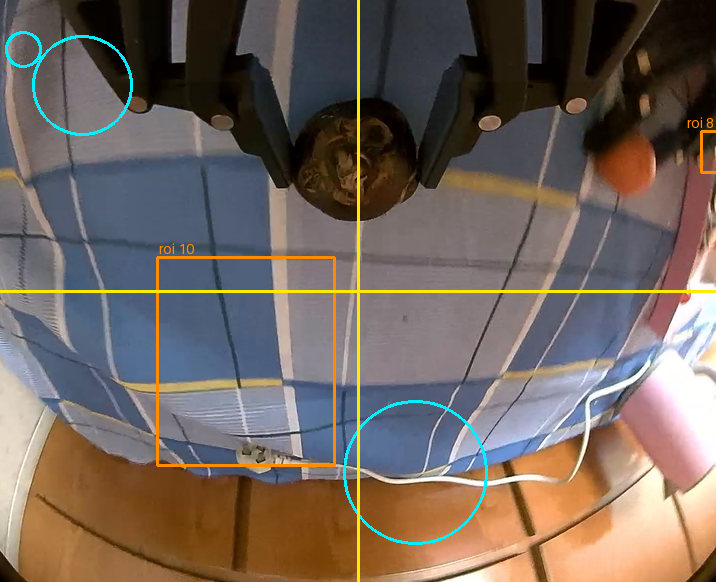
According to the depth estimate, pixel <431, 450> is 0.29 meters from the camera.
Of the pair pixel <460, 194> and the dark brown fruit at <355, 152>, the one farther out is pixel <460, 194>.
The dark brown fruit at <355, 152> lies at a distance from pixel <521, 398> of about 0.29 meters.
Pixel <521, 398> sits 0.26 meters from the camera.
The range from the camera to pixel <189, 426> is 0.25 meters.
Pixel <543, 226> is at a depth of 0.15 meters.
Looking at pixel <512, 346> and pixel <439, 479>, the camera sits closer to pixel <512, 346>.
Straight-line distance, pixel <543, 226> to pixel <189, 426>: 0.35 meters.
